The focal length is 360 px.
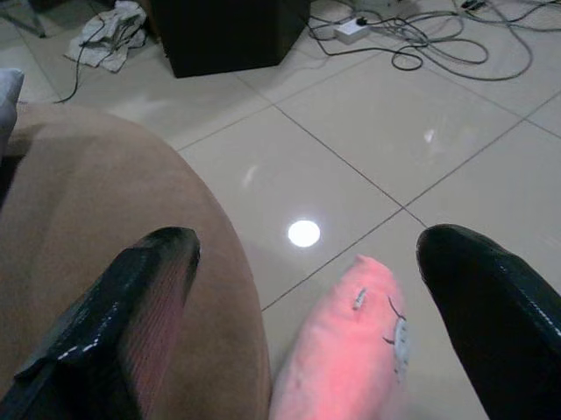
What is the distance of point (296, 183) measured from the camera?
3.191ft

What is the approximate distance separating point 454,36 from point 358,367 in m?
1.453

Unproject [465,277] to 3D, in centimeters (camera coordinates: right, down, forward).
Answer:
(4.2, 1.5, 8.3)

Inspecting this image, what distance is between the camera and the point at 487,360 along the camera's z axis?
0.076 metres

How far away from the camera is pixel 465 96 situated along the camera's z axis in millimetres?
1165

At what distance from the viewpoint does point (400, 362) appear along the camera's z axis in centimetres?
40.4

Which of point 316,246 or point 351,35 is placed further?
point 351,35

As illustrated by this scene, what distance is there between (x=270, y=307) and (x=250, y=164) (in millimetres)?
425

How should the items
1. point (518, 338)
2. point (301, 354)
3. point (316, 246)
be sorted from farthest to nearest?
point (316, 246) → point (301, 354) → point (518, 338)

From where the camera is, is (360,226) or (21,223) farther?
(360,226)

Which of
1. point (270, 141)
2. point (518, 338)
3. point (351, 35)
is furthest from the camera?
point (351, 35)

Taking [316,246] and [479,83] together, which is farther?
[479,83]

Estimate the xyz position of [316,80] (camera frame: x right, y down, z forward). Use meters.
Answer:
(0.114, -0.464, 1.253)

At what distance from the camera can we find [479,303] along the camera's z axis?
77mm

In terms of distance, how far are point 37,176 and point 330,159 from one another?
2.414 feet

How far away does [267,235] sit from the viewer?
878 millimetres

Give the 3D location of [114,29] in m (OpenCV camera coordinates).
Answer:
(-0.642, -0.693, 1.343)

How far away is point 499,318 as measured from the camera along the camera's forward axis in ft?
0.233

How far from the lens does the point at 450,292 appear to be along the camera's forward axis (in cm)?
8.9

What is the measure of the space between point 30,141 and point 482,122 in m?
1.141

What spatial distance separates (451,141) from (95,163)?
0.946 meters

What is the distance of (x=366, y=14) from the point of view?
1.522 m
